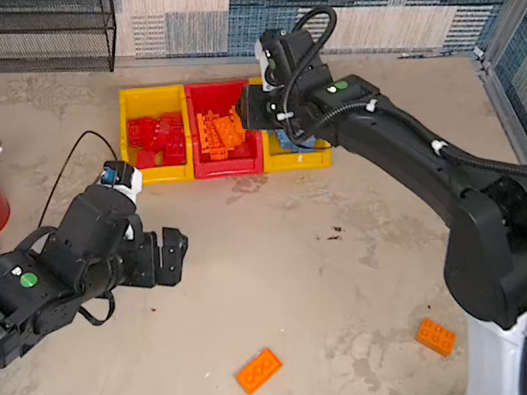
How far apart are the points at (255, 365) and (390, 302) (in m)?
0.235
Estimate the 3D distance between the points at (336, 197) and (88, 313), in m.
0.542
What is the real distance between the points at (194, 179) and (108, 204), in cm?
43.4
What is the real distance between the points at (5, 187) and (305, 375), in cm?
60.3
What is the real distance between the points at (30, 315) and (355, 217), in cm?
64.8
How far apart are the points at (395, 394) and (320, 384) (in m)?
0.104
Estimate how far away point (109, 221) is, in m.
0.581
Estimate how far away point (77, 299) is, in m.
0.564
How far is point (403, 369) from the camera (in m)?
0.851
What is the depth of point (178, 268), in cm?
69.2
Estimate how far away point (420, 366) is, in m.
0.846
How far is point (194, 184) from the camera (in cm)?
101.3
